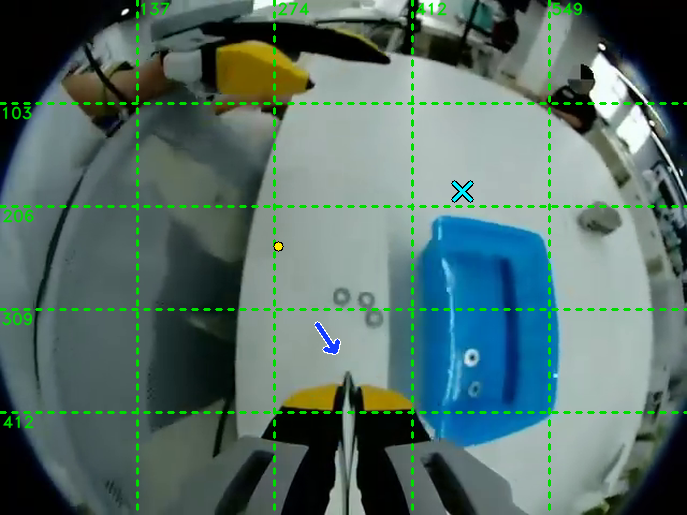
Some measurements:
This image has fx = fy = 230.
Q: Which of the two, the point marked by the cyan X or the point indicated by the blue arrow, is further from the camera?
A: the point marked by the cyan X
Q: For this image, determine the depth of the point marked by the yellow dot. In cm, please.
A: 20.2cm
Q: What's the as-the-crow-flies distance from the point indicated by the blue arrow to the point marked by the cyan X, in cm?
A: 22.0cm
